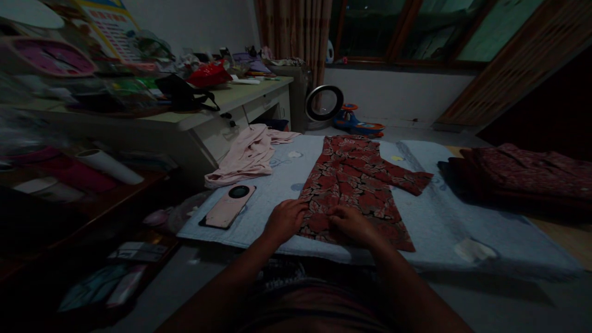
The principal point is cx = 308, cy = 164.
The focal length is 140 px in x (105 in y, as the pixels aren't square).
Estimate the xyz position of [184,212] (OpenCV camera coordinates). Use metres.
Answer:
(-0.520, 0.267, 0.602)

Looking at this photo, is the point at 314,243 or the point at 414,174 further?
the point at 414,174

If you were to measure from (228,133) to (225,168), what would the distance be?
7.38 inches

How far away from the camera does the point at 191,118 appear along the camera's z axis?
1.172 feet

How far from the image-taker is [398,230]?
36.3cm

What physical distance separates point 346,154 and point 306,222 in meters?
0.42

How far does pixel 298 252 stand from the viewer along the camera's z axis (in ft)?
1.07

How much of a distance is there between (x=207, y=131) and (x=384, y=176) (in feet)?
2.10

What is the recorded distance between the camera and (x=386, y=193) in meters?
0.47

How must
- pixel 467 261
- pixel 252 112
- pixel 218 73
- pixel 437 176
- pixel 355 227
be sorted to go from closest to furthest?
pixel 355 227 → pixel 467 261 → pixel 437 176 → pixel 218 73 → pixel 252 112

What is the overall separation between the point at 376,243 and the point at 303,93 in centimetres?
156.7

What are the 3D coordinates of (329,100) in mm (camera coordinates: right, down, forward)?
(248, -976, 1647)

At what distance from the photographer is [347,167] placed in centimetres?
55.8

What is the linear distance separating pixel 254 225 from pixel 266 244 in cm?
9.5

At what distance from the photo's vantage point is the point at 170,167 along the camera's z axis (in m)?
0.55

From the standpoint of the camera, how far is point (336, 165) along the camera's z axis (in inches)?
22.31

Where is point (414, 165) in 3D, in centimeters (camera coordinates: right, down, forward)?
(43.8, 0.7, 59.2)

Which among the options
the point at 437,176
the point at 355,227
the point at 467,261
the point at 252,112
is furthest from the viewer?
the point at 252,112

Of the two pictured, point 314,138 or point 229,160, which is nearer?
point 229,160

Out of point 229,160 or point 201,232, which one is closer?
point 201,232

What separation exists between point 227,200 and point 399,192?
21.31 inches

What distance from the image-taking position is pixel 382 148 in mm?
738

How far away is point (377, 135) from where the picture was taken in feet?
5.98
